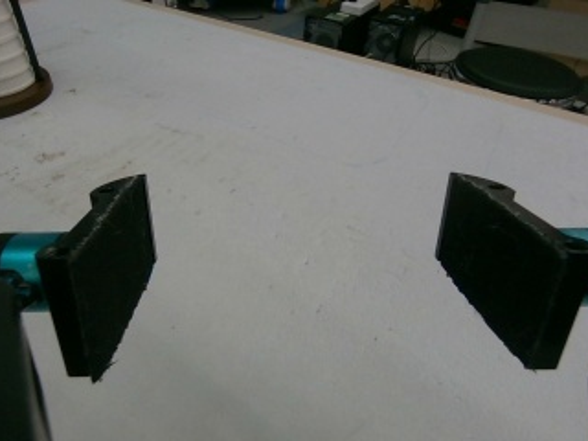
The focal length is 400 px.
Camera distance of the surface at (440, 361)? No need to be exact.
Roughly 20 centimetres
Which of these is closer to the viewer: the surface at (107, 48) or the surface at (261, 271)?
The surface at (261, 271)
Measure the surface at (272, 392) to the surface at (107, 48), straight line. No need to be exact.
Roughly 46 centimetres
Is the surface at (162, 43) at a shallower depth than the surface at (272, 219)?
No
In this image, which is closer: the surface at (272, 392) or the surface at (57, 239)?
The surface at (57, 239)
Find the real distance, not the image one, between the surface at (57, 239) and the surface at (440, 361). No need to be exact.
Roughly 18 centimetres
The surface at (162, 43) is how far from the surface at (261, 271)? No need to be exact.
Roughly 39 centimetres
